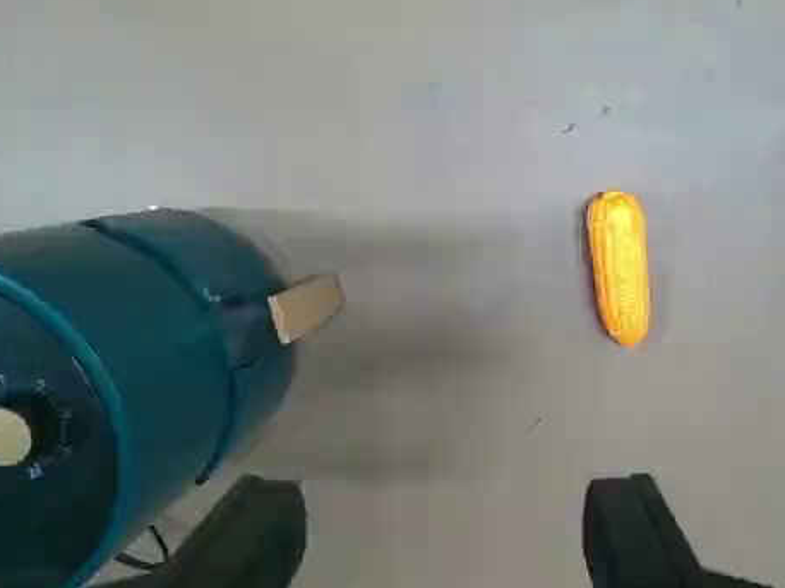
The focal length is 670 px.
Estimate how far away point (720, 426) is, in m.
0.609
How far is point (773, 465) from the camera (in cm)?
61.4
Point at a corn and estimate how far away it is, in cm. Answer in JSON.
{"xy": [619, 270], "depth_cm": 55.1}
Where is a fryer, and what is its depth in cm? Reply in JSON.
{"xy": [81, 396], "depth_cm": 34.4}
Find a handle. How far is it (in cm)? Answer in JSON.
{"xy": [304, 306], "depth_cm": 51.5}
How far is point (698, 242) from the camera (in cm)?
58.3
